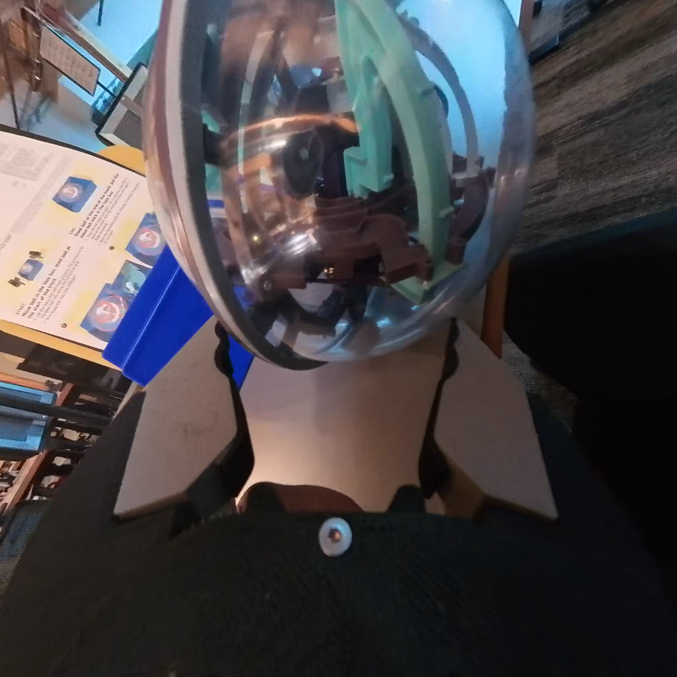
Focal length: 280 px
> distance from camera to point <75, 367>? Report lengths in m. Digits only.
1.838
> Camera distance of point <405, 305>? Report lengths in m. Digits only.
0.099
> Farther one, point <399, 465> or point <491, 400>?
point <399, 465>
> Tell me which of point <290, 271> and point <16, 146> is more distant from the lens.
point <16, 146>
> What's the distance to point <109, 318> from the camera position? Report lengths in m. Digits only.
0.415
